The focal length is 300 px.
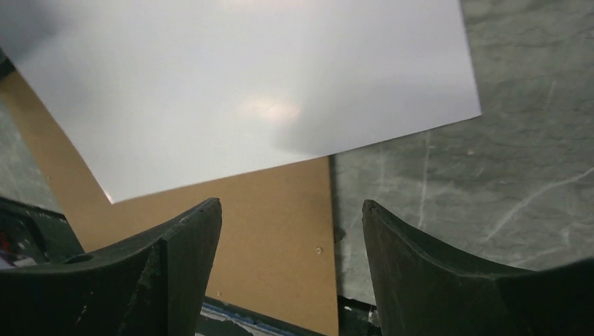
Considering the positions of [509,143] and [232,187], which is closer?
[509,143]

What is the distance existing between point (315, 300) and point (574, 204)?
172 mm

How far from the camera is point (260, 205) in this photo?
0.211 metres

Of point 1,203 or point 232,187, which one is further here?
point 1,203

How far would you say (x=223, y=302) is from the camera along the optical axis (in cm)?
28.9

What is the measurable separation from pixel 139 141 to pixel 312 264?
15.7cm

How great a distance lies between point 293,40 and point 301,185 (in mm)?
84

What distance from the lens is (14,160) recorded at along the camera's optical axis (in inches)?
12.65

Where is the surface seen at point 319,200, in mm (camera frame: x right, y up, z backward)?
(10, -21, -190)

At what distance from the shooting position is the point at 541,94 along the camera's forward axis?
12.6 cm

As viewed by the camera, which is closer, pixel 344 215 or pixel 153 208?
pixel 344 215

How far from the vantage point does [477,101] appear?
136 mm

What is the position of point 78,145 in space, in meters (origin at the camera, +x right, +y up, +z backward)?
(-0.192, 0.018, -0.258)

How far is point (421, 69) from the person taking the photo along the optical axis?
0.139 m

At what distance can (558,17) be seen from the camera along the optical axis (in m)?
0.114

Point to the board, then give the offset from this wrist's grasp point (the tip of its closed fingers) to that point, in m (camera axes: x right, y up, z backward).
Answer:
[288, 211], offset (-0.004, -0.011, -0.054)

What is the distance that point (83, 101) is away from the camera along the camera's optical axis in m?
0.230

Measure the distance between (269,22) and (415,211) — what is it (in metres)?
0.128
